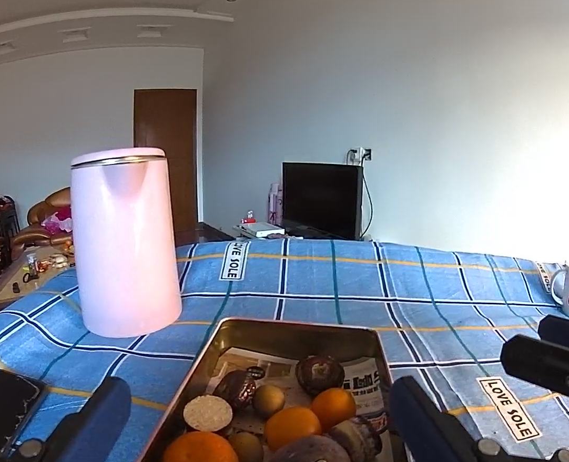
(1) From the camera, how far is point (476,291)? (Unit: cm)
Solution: It's about 46.5 centimetres away.
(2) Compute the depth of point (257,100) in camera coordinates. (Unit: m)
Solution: Approximately 2.892 metres.
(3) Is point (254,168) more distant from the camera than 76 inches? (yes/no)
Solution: Yes.
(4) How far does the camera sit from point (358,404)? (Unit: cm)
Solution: Its depth is about 23.0 centimetres.
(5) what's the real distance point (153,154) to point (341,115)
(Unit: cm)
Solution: It's about 185.8 centimetres.
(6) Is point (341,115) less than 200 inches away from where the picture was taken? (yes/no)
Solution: Yes.
